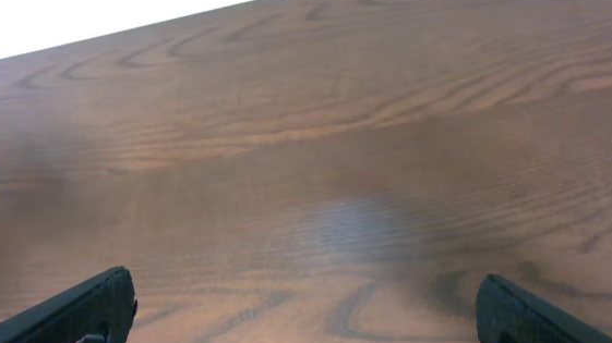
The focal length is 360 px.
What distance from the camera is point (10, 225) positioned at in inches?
17.31

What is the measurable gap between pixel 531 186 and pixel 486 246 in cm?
8.2

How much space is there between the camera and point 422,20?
0.518m

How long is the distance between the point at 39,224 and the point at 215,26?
0.403 metres

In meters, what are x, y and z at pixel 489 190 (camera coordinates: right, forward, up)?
(0.183, 0.353, -0.018)

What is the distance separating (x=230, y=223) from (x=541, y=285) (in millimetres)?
296

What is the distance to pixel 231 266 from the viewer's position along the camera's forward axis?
35.7 cm

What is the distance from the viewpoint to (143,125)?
49.8 centimetres

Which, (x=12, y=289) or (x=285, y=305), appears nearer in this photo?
(x=285, y=305)

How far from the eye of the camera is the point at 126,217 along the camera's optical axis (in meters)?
0.414

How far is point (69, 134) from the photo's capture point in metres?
0.518

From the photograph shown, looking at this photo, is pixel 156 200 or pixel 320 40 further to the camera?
pixel 320 40

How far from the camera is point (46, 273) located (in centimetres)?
39.2

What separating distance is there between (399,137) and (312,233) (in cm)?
15.1

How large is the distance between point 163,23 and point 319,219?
1.677 ft

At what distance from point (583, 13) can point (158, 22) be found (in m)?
0.682

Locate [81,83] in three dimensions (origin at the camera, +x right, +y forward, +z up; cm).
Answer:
(-37.9, 58.6, 14.9)

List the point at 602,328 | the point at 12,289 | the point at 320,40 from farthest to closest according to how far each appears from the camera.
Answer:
the point at 320,40 > the point at 12,289 > the point at 602,328

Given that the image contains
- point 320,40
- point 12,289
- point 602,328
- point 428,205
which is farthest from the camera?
point 320,40

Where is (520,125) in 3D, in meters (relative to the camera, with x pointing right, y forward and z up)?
(0.236, 0.388, 0.050)

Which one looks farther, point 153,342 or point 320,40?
point 320,40

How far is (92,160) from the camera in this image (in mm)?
478

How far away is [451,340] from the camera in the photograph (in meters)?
0.287
